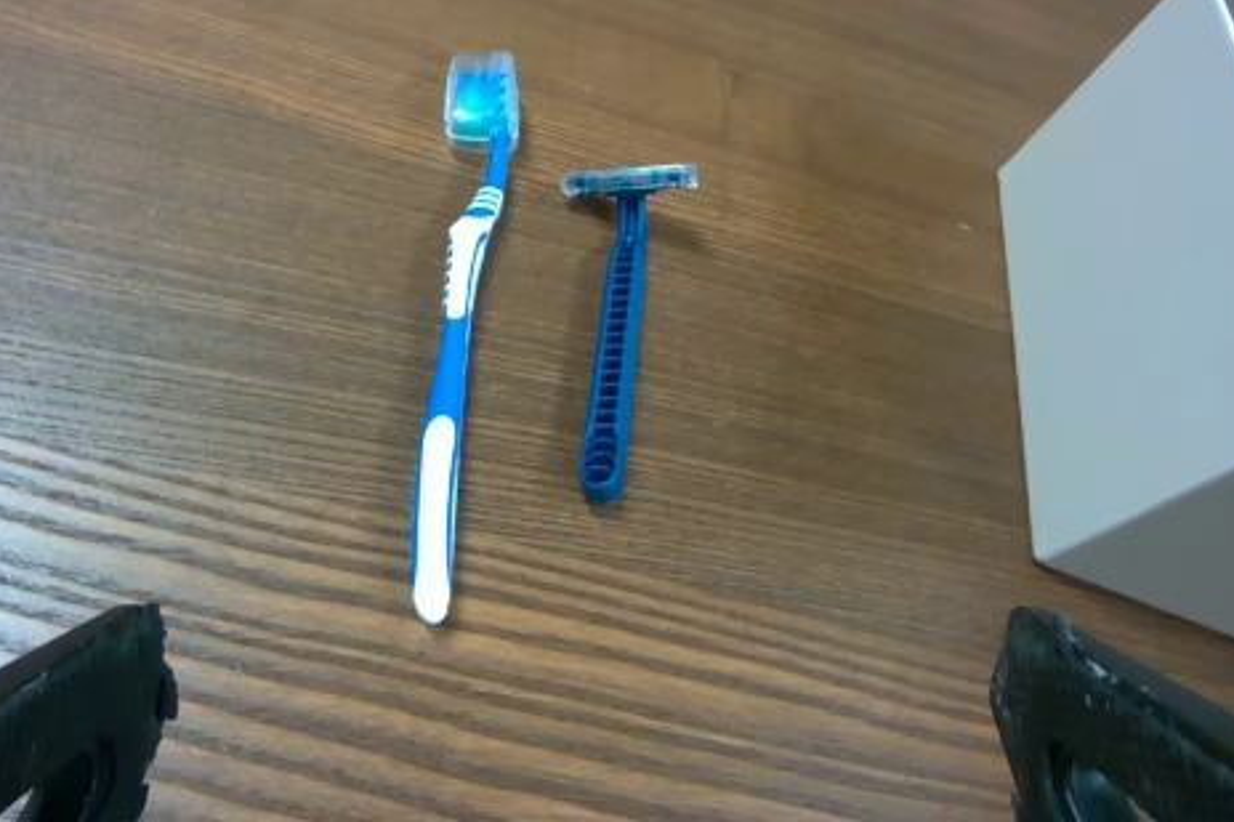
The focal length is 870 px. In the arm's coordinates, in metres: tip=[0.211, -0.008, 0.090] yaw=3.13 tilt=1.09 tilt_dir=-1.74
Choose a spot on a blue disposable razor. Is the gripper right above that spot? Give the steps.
Blue disposable razor: pixel (628, 184)
Going straight down, the gripper lands at: (432, 786)
Gap right in the picture ≈ 0.041 m
Gap up in the picture ≈ 0.173 m
Picture right, in the arm's axes = (cos(yaw), sin(yaw)) = (cos(3.13), sin(3.13)) = (-1.000, 0.012)
Picture up, in the arm's axes = (-sin(yaw), cos(yaw)) = (-0.012, -1.000)
Move = gap right × picture right + gap up × picture up = 0.041 × (-1.000, 0.012) + 0.173 × (-0.012, -1.000) = (-0.043, -0.173) m
Goal = tip + move = (0.211, -0.008) + (-0.043, -0.173) = (0.168, -0.181) m
Distance to move = √((-0.043)² + (-0.173)²) = 0.178 m
Lined up (within 0.02 m)? 0.178 ≥ 0.02, so no
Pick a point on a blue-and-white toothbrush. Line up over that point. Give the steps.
Blue-and-white toothbrush: pixel (482, 99)
Going straight down, the gripper lands at: (432, 786)
Gap right in the picture ≈ -0.008 m (as if seen from straight overhead; perspective puts the point's pixel right of the landing spot)
Gap up in the picture ≈ 0.200 m
Picture right, in the arm's axes = (cos(yaw), sin(yaw)) = (cos(3.13), sin(3.13)) = (-1.000, 0.012)
Picture up, in the arm's axes = (-sin(yaw), cos(yaw)) = (-0.012, -1.000)
Move = gap right × picture right + gap up × picture up = -0.008 × (-1.000, 0.012) + 0.200 × (-0.012, -1.000) = (0.006, -0.200) m
Goal = tip + move = (0.211, -0.008) + (0.006, -0.200) = (0.217, -0.208) m
Distance to move = √(0.006² + (-0.200)²) = 0.200 m
Lined up to begin with (within 0.02 m)? 0.200 ≥ 0.02, so no
